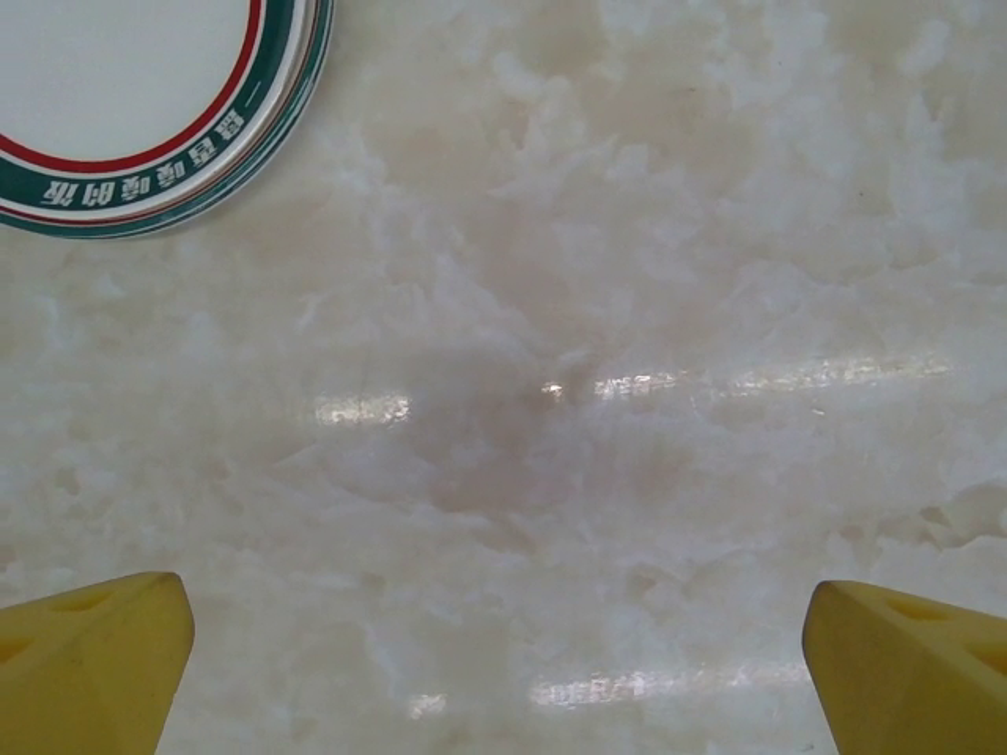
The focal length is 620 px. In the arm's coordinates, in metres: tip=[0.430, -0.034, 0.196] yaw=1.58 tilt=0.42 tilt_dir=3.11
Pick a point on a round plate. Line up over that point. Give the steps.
Round plate: pixel (131, 140)
Going straight down, the gripper lands at: (491, 447)
Gap right in the image: about -0.148 m
Gap up in the image: about 0.128 m
Image right, in the arm's axes = (cos(yaw), sin(yaw)) = (cos(1.58), sin(1.58)) = (-0.009, 1.000)
Image up, in the arm's axes = (-sin(yaw), cos(yaw)) = (-1.000, -0.009)
Move = gap right * image right + gap up * image up = -0.148 * (-0.009, 1.000) + 0.128 * (-1.000, -0.009) = (-0.127, -0.149) m
Target = tip + move = (0.430, -0.034) + (-0.127, -0.149) = (0.303, -0.183) m
Length of the move = sqrt((-0.127)^2 + (-0.149)^2) = 0.196 m
Already lined up (within 0.02 m)? 0.196 >= 0.02, so no
